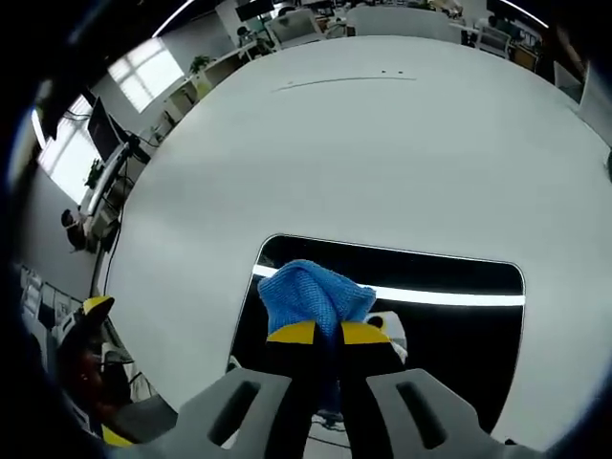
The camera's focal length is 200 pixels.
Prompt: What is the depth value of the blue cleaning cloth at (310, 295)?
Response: Approx. 4.2 inches

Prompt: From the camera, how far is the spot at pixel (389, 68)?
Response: Approx. 11.4 inches

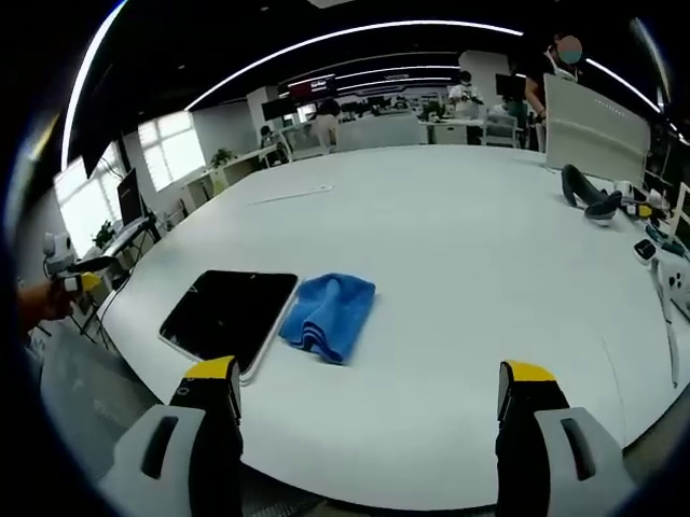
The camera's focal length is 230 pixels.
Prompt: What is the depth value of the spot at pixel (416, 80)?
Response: Approx. 148.8 inches

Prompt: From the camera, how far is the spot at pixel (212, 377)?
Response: Approx. 3.0 inches

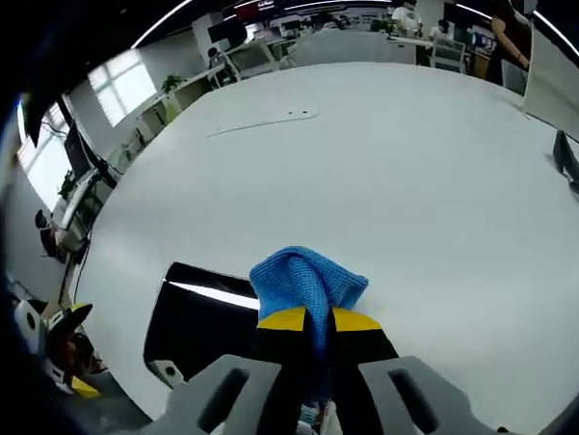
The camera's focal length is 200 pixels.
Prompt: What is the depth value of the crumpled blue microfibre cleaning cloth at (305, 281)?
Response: Approx. 4.1 inches

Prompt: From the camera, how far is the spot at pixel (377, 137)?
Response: Approx. 11.6 inches

